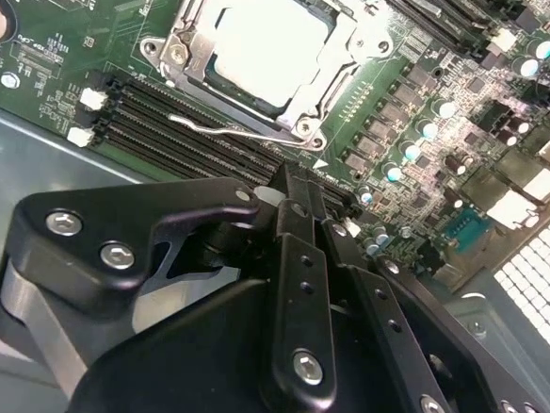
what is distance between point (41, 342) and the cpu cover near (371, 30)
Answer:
6.8 in
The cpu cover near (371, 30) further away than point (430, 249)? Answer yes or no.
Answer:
No
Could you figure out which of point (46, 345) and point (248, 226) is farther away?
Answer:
Point (248, 226)
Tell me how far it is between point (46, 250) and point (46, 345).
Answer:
0.7 in
